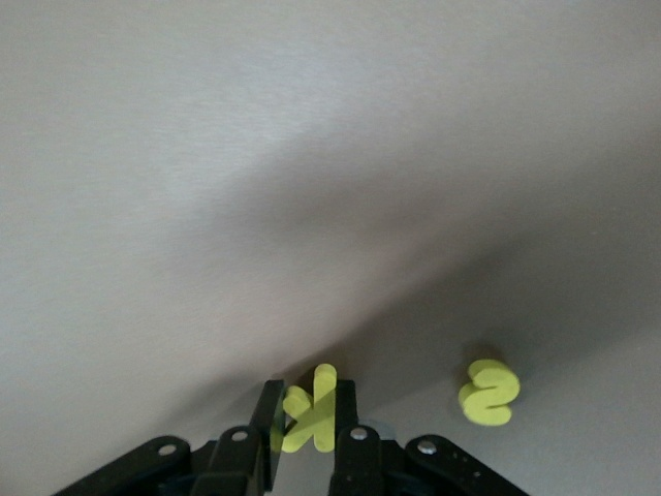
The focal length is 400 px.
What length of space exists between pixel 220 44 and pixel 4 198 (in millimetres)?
98

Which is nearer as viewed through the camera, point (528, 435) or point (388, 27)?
point (388, 27)

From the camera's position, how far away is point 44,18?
0.441ft

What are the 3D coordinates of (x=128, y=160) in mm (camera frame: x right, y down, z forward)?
(-74, -33, 144)

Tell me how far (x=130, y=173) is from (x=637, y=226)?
0.188 meters

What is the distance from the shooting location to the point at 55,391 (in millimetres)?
162

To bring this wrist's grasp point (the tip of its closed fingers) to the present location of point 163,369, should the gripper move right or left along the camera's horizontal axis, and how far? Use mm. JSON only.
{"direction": "left", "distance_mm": 58}

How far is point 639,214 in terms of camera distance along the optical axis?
14.7cm

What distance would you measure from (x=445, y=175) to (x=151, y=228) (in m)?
0.110

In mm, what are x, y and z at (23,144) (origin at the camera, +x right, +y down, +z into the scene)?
(-112, -39, 143)

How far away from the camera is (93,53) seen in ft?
0.448

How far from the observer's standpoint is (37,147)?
143mm

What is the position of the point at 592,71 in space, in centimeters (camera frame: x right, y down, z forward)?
(8.9, -6.2, 13.7)

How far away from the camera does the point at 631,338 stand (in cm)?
15.6

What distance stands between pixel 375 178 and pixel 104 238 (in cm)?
10.3

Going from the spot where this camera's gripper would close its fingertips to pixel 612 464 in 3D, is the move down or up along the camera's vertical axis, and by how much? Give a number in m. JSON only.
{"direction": "down", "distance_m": 0.027}

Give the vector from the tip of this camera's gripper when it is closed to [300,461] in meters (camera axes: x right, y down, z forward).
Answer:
(-0.004, 0.026, 0.004)

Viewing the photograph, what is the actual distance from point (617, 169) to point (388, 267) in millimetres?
89

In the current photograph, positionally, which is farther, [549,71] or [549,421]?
[549,421]

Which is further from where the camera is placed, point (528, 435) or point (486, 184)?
point (528, 435)

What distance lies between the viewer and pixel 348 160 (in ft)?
0.471

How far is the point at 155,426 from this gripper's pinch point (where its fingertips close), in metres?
0.065

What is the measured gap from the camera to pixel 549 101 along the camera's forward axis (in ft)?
0.456

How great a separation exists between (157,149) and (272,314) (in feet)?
0.242

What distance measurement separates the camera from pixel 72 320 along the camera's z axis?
6.14 inches
